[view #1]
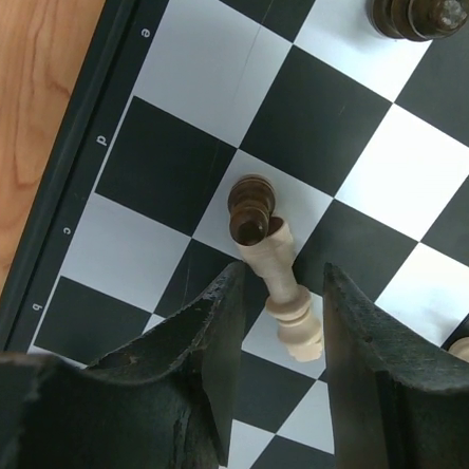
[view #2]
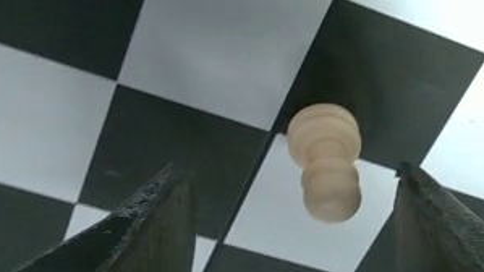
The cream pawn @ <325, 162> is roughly 0.013 m across.
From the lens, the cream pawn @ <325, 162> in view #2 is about 0.143 m away.
